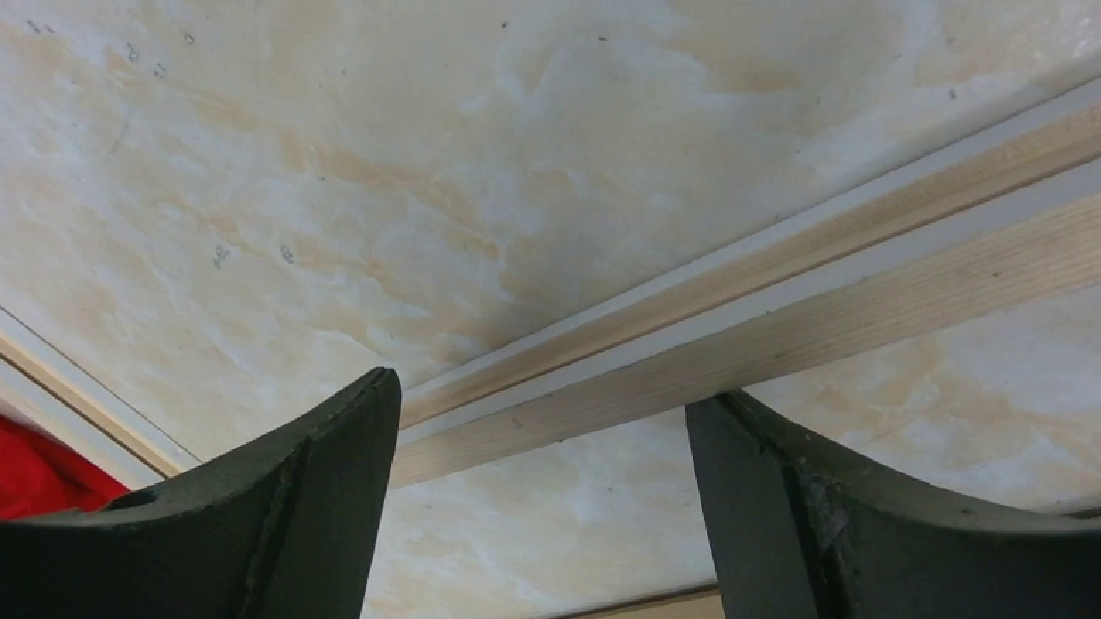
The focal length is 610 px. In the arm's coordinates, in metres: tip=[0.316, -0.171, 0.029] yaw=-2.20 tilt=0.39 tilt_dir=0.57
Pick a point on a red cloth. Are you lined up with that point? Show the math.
Red cloth: pixel (12, 475)
Spot straight below the gripper: (545, 378)
Offset right in the picture ≈ -0.267 m
Offset up in the picture ≈ -0.147 m
Picture right, in the arm's axes = (cos(yaw), sin(yaw)) = (cos(-2.20), sin(-2.20)) = (-0.589, -0.808)
Picture up, in the arm's axes = (-sin(yaw), cos(yaw)) = (0.808, -0.589)
Move = offset right · picture right + offset up · picture up = -0.267 · (-0.589, -0.808) + (-0.147) · (0.808, -0.589) = (0.038, 0.302) m
Goal = tip + move = (0.316, -0.171) + (0.038, 0.302) = (0.354, 0.131) m
Distance to move = √(0.038² + 0.302²) = 0.304 m
Lined up (within 0.02 m)? 0.304 ≥ 0.02, so no
